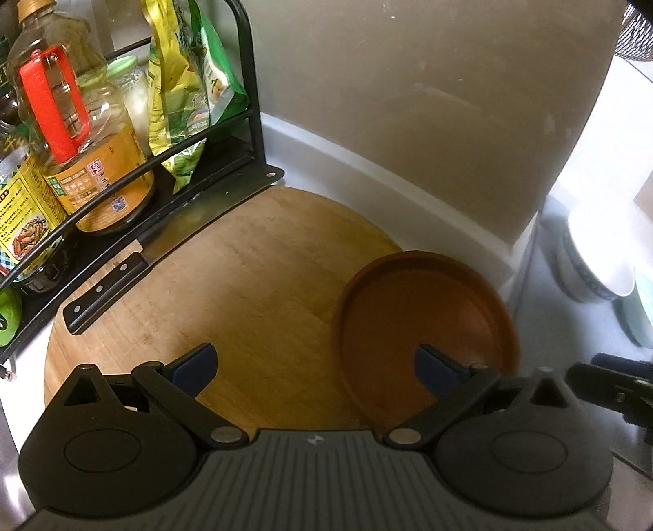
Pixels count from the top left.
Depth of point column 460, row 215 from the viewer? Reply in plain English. The photo places point column 460, row 215 at a depth of 23.6 cm.
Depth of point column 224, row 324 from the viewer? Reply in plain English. The photo places point column 224, row 324 at a depth of 22.3 cm.
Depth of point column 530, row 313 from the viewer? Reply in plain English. The photo places point column 530, row 313 at a depth of 23.8 cm.
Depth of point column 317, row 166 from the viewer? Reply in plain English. The photo places point column 317, row 166 at a depth of 30.8 cm.
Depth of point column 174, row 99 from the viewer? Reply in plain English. The photo places point column 174, row 99 at a depth of 22.2 cm.
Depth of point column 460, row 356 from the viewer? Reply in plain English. The photo places point column 460, row 356 at a depth of 21.0 cm.
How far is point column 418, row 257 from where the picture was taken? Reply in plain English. Along the camera's viewing axis, point column 418, row 257 is 24.4 cm out.
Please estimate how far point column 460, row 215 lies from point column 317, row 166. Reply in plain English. In the real scene, point column 460, row 215 and point column 317, row 166 are separated by 15.6 cm, point to point.
